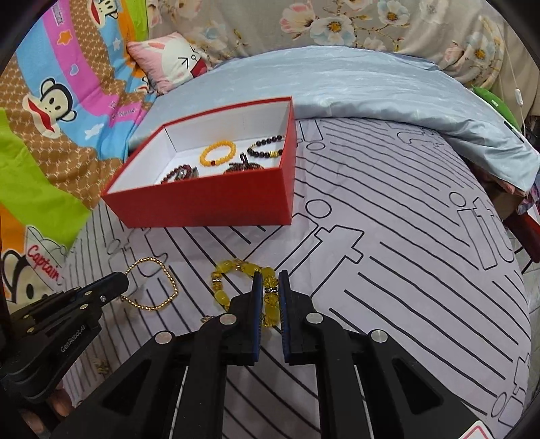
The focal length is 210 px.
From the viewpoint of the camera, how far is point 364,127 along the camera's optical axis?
0.939 feet

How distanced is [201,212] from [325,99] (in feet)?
0.92

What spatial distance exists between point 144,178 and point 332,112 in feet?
1.06

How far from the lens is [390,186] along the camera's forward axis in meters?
0.20

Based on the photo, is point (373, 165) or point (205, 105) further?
point (205, 105)

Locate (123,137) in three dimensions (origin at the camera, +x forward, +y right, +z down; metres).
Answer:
(0.389, -0.367, -0.223)

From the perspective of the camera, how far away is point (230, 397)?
112 mm

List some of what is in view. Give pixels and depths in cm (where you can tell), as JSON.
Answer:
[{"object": "yellow chunky bead bracelet", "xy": [236, 270]}, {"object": "blue satin pillow", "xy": [371, 80], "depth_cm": 37.9}, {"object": "box", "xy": [209, 199], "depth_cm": 17.7}]

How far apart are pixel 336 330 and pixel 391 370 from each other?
0.03 meters

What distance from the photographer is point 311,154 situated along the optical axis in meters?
0.26

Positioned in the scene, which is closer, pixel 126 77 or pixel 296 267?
pixel 296 267

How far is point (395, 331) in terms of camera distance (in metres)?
0.12

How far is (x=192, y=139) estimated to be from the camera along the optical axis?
1.054 feet

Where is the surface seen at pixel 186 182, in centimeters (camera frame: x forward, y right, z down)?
(16.1, -7.0, -3.7)

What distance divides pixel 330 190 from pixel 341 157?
0.213 feet

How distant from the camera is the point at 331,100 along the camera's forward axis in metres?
0.30

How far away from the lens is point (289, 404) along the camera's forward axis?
0.343 ft

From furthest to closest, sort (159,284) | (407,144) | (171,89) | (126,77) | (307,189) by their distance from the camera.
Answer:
(171,89), (126,77), (407,144), (307,189), (159,284)
